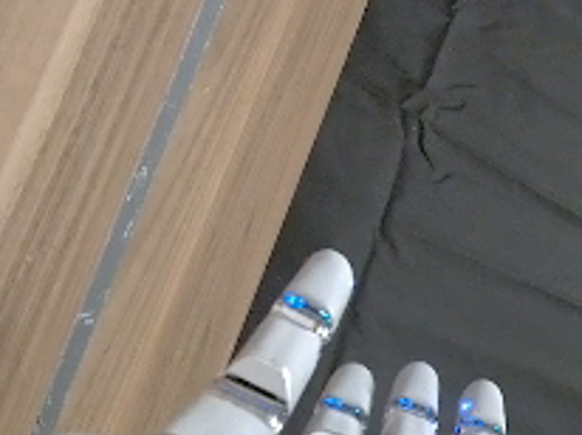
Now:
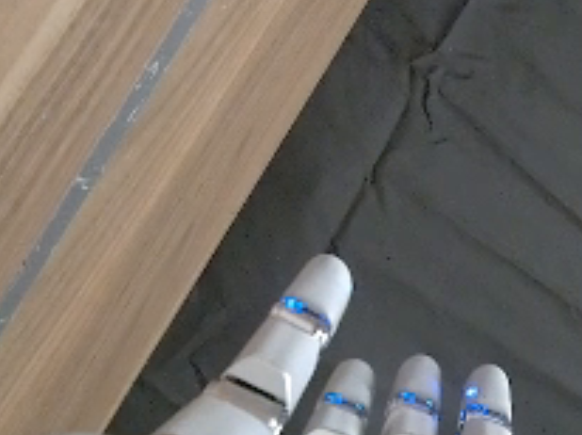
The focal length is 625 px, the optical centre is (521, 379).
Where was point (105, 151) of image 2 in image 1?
[105, 275]
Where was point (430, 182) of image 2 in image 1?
[441, 223]
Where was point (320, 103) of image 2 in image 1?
[315, 167]
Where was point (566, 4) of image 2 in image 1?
[547, 10]
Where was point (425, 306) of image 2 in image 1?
[456, 352]
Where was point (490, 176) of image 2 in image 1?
[500, 204]
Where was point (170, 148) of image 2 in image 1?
[174, 253]
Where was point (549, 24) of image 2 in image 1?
[533, 34]
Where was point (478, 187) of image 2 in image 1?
[490, 218]
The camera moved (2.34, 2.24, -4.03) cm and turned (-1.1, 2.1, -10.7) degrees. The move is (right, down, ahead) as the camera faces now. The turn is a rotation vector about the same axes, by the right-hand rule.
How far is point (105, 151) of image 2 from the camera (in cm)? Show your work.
Same point in image 1: (105, 275)
Lens distortion: small, but non-square pixels can throw off triangulation
Depth ≈ 30.6 cm
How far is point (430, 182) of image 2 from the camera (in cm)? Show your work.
Same point in image 1: (441, 223)
Lens distortion: small, but non-square pixels can throw off triangulation
Depth ≈ 70.0 cm
